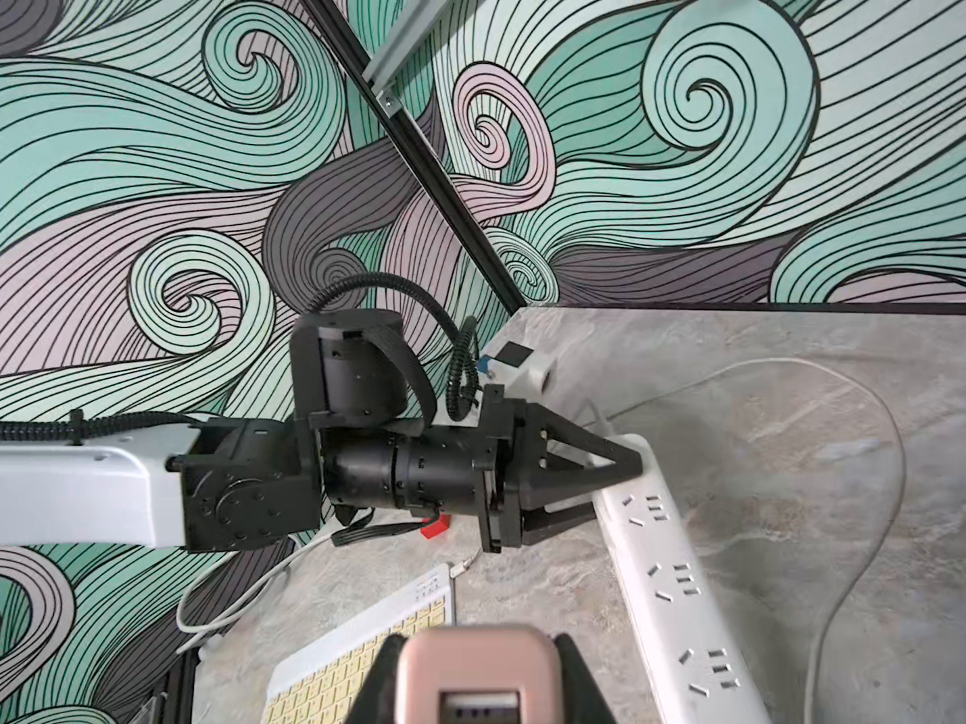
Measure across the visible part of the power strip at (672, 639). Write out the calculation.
Real span ≈ 4.2 cm
Opposite edges: (641, 653), (722, 617)
Span in pixels = √((722 − 641)² + (653 − 617)²) = 89 px
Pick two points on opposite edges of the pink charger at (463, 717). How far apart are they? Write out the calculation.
Real span ≈ 2.7 cm
Opposite edges: (394, 717), (563, 717)
Span in pixels = 563 − 394 = 169 px
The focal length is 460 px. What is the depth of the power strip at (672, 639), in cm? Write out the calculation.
Depth = focal length × real span / span in pixels = 460 × 4.2 / 89 = 21.7 cm
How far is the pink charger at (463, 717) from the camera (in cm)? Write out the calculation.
Depth = focal length × real span / span in pixels = 460 × 2.7 / 169 = 7.3 cm
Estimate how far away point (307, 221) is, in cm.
69.4
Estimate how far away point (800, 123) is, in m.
0.34
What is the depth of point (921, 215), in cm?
32.7
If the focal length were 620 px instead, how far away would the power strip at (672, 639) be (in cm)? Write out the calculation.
Depth = focal length × real span / span in pixels = 620 × 4.2 / 89 = 29.3 cm
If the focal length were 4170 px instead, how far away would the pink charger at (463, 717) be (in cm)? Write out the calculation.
Depth = focal length × real span / span in pixels = 4170 × 2.7 / 169 = 66.6 cm
